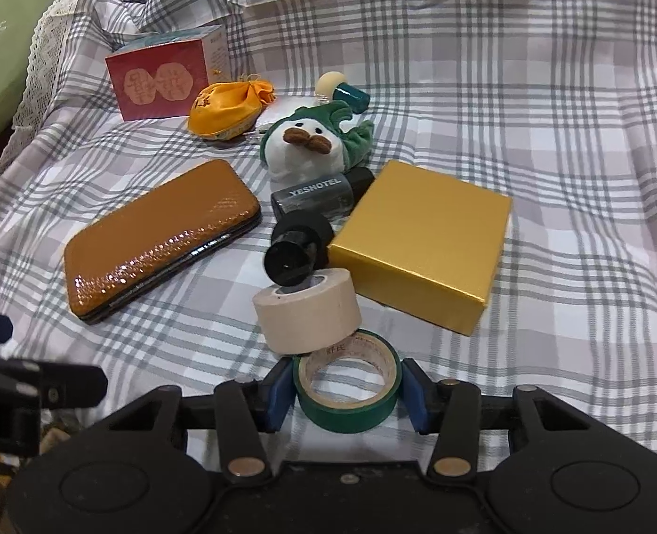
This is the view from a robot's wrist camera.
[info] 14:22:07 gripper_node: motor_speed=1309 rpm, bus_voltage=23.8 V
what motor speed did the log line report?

1309 rpm

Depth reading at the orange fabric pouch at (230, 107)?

11.2 inches.

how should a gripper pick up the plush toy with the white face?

gently, squeezing its soft body

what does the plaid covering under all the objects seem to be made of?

woven fabric

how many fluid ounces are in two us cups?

16 fluid ounces

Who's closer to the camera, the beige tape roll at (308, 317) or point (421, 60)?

The beige tape roll at (308, 317).

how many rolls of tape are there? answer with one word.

two

